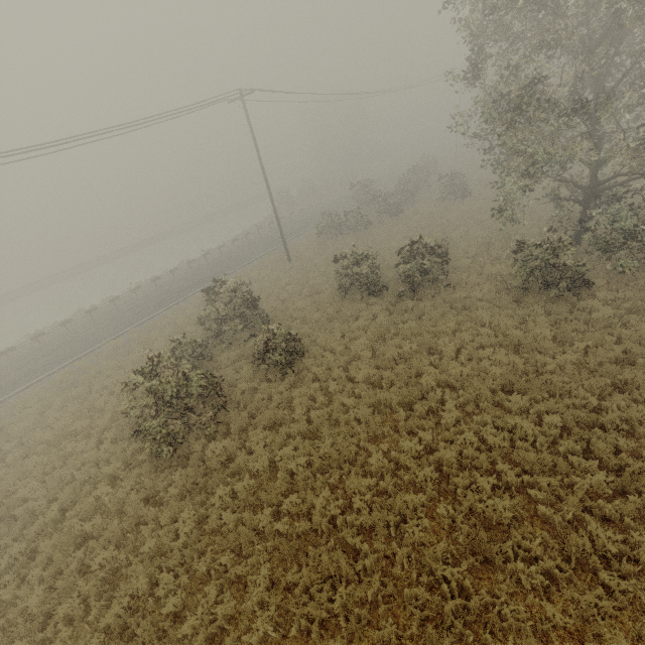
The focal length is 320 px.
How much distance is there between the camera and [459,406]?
10367mm

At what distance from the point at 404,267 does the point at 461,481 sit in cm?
1055

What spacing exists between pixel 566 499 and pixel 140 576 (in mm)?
10027

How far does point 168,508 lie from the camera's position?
30.3 feet

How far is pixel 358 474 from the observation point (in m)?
9.21

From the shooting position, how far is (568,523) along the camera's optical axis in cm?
698

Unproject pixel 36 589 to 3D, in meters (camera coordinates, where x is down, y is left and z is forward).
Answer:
(6.79, 7.27, 8.21)

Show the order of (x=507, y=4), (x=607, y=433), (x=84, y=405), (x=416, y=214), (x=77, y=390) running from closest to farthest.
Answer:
(x=607, y=433), (x=507, y=4), (x=84, y=405), (x=77, y=390), (x=416, y=214)

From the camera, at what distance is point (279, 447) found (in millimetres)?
10617

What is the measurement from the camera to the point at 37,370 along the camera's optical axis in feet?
67.5

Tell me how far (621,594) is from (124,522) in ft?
38.3

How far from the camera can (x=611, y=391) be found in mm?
9336

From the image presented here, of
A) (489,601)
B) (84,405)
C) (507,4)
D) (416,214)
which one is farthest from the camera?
(416,214)

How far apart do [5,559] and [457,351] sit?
15.6 meters

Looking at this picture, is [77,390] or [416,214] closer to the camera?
[77,390]

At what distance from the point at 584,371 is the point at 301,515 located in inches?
374

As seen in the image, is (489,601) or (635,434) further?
(635,434)

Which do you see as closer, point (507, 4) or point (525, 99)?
point (525, 99)

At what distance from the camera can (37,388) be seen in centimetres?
1886

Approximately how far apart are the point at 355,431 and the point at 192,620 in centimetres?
586

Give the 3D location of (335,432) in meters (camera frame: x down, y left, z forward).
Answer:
(3.49, -0.40, 10.19)

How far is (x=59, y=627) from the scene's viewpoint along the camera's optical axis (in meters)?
7.51
